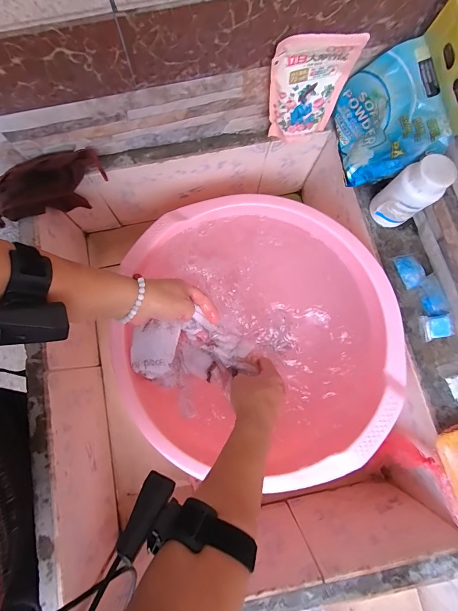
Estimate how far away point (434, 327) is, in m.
0.439
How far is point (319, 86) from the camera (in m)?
0.439
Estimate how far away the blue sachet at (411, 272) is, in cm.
46.5
